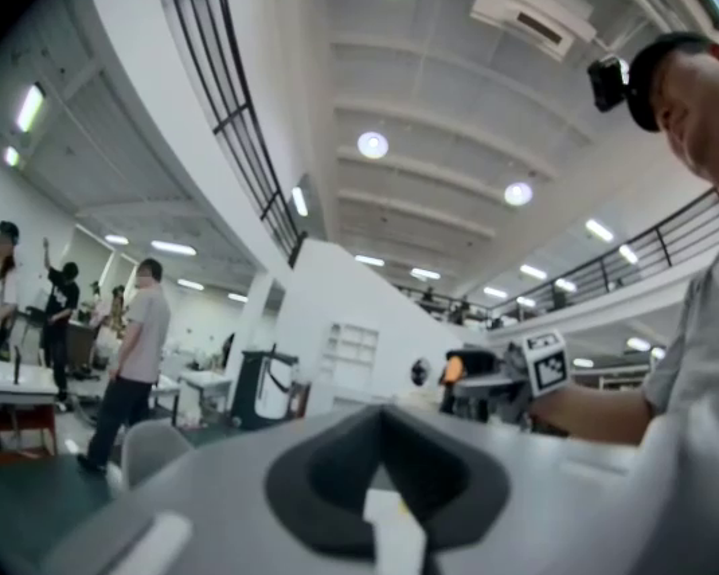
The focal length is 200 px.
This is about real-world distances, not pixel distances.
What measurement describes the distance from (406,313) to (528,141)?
4922 mm

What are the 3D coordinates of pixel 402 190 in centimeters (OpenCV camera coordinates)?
(126.0, -298.7, 580.3)

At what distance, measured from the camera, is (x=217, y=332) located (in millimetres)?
6107

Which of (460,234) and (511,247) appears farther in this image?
(460,234)

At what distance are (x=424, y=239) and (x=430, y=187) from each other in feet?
7.409

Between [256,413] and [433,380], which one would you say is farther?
[433,380]

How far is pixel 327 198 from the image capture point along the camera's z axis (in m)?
5.468

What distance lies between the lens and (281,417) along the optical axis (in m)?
2.353

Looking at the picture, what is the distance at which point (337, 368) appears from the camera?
3608 mm

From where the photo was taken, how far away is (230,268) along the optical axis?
400.3 centimetres

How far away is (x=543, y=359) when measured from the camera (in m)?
0.205

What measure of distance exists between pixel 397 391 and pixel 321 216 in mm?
4978

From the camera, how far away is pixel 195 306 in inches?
247.85

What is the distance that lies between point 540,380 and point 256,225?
124.07 inches

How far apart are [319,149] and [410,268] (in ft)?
21.515

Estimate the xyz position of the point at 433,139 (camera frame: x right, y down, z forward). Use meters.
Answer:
(1.698, -3.640, 4.159)

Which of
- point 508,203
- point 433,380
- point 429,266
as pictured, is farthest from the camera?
point 429,266

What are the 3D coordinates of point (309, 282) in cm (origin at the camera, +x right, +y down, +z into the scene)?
(-104.9, -10.6, 424.2)

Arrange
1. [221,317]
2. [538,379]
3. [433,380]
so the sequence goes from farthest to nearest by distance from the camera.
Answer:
[221,317], [433,380], [538,379]

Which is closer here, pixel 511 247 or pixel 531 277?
pixel 511 247

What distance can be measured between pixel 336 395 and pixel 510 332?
185.36 inches

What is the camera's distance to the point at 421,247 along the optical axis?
7.796 metres

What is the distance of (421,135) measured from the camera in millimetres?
4159
